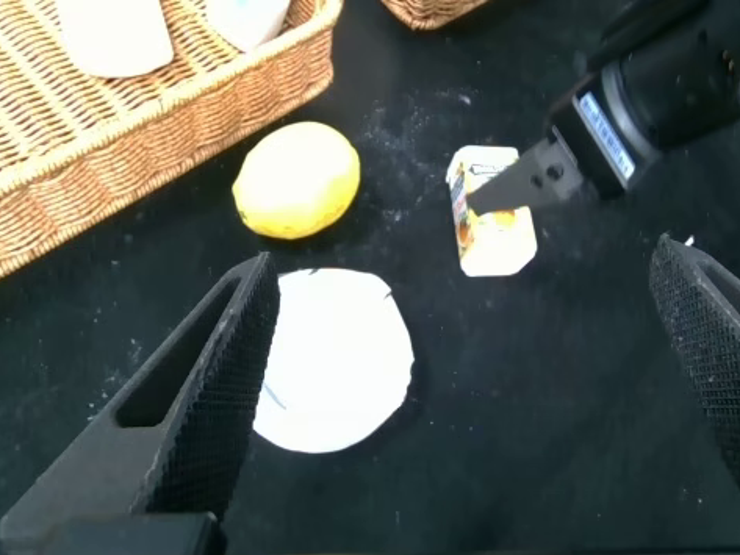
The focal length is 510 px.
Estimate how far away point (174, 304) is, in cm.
30.1
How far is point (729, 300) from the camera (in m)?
0.10
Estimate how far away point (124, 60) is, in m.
0.33
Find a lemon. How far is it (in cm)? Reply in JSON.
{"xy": [299, 174], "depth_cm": 29.5}
